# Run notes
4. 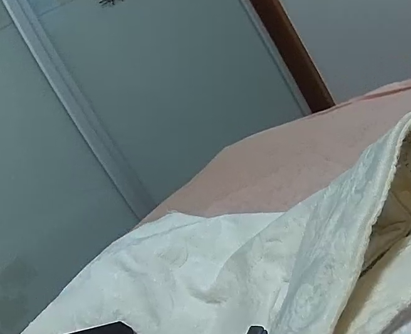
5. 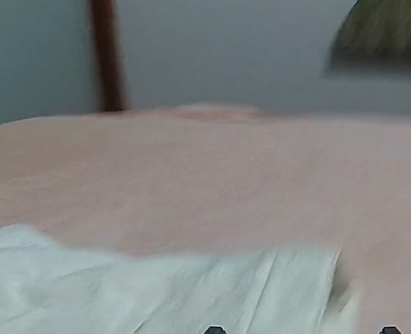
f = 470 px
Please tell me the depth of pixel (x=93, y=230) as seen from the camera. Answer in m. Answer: 0.41 m
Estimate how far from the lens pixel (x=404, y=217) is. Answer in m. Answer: 0.36 m
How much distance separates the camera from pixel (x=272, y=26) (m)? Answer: 1.42 m
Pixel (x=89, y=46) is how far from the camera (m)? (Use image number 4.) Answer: 1.25 m
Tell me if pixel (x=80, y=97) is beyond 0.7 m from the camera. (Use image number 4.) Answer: yes
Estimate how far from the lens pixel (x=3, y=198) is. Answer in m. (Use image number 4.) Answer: 1.02 m
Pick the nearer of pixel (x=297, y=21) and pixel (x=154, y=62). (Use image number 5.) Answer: pixel (x=297, y=21)
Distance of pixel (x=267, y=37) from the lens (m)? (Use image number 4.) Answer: 1.73 m
